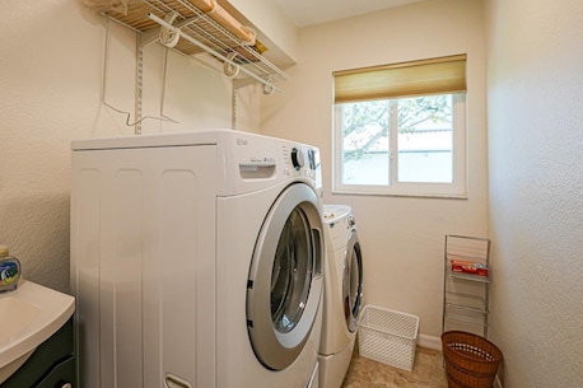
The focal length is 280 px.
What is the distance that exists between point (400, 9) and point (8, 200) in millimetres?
2560

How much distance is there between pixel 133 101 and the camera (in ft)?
4.56

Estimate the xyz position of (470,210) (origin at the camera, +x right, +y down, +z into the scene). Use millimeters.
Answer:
(1232, 94, 1983)

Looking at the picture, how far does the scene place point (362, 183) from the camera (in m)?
2.35

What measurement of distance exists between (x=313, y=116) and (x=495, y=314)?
1819 mm

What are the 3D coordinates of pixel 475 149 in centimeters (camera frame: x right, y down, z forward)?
(126, -32, 193)

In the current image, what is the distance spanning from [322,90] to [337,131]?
1.23ft

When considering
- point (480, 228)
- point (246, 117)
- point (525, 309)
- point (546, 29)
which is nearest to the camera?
point (546, 29)

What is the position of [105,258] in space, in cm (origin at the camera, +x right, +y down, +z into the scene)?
(-61, 20, 92)

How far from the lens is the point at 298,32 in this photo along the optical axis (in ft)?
7.67

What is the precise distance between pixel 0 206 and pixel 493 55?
2.52 metres

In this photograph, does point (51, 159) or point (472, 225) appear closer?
point (51, 159)

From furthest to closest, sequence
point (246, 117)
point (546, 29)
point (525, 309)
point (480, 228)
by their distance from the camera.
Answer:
point (246, 117)
point (480, 228)
point (525, 309)
point (546, 29)

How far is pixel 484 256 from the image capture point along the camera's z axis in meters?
2.00

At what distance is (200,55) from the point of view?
1.76 metres

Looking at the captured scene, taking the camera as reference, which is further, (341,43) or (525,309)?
(341,43)

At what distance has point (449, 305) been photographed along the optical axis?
207 centimetres

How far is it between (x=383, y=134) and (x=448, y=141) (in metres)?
0.47

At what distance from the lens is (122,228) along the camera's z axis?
861 millimetres

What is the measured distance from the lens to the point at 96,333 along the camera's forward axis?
3.17 ft

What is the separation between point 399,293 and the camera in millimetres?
2208

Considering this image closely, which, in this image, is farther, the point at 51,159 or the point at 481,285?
the point at 481,285

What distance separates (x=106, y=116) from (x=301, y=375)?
4.63ft
